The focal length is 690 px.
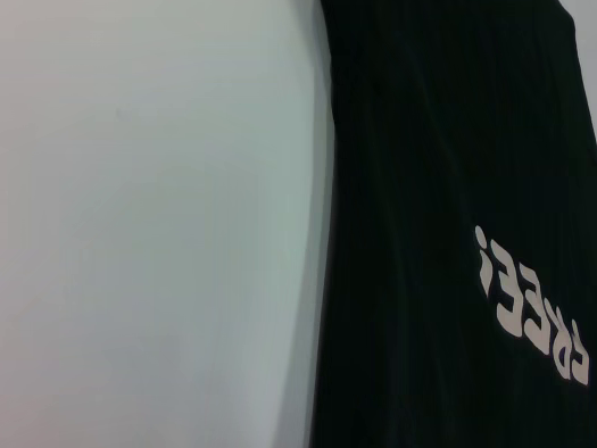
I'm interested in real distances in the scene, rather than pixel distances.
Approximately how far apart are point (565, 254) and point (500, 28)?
18.2cm

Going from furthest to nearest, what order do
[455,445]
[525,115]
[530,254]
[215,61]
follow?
[525,115], [530,254], [455,445], [215,61]

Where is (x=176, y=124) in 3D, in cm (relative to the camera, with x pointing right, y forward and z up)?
(-3.7, 21.3, 3.1)

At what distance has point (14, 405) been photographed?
0.143m

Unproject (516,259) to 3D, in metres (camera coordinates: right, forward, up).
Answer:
(0.133, 0.433, -0.022)

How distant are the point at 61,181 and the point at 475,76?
0.363 meters

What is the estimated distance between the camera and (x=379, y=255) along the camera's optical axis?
27.3 centimetres

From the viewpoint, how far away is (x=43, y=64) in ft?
0.580

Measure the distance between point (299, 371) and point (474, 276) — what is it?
15.4 cm

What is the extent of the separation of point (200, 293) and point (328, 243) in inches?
3.08

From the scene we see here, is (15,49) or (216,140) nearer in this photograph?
(15,49)

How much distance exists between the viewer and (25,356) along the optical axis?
0.149 metres

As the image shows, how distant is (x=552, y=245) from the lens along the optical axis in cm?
50.6

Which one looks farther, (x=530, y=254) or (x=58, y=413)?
(x=530, y=254)

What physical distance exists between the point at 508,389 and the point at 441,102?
16.4 centimetres

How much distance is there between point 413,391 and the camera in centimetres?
27.6

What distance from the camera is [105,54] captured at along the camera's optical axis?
0.643ft

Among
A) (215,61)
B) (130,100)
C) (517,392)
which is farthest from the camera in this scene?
(517,392)

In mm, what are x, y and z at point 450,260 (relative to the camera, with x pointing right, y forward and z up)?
(72, 333, -18)

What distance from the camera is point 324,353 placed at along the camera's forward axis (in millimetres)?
243

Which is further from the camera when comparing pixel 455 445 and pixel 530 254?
pixel 530 254

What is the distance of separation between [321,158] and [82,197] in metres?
0.126

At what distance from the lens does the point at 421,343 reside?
0.293 metres
